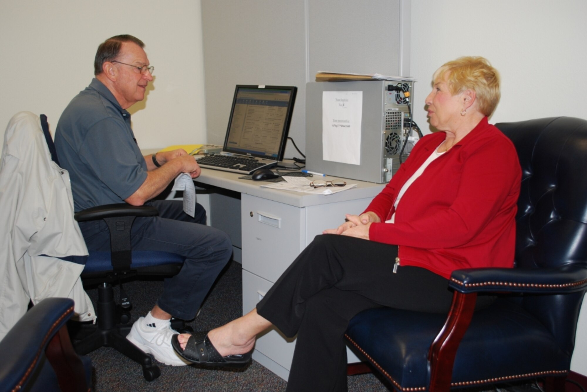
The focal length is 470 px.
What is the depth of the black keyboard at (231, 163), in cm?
222.1
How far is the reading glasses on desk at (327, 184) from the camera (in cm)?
177.6
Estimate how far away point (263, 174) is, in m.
1.903
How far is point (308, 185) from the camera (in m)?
1.761
